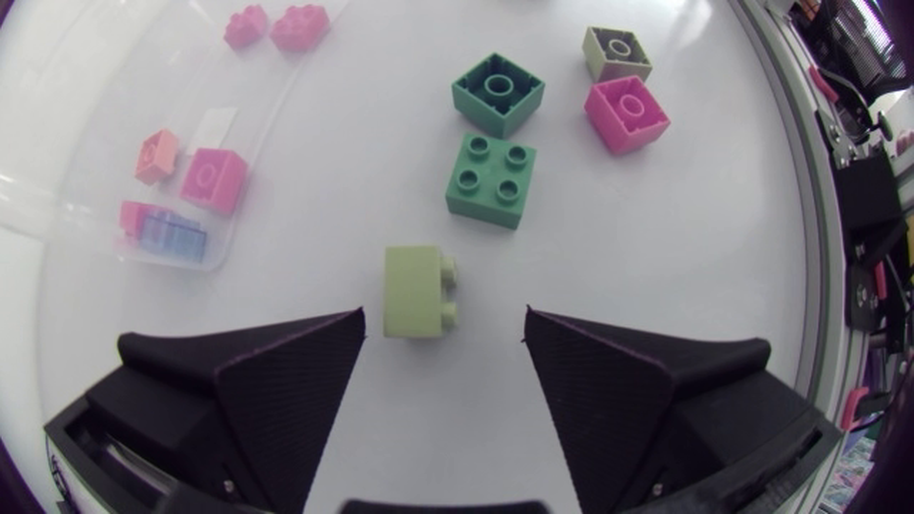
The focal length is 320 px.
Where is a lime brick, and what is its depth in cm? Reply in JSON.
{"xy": [417, 291], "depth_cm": 10.6}
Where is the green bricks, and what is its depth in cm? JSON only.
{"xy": [493, 182], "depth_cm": 12.6}
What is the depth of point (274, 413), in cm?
5.4
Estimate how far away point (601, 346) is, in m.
0.064
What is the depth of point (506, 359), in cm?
12.4
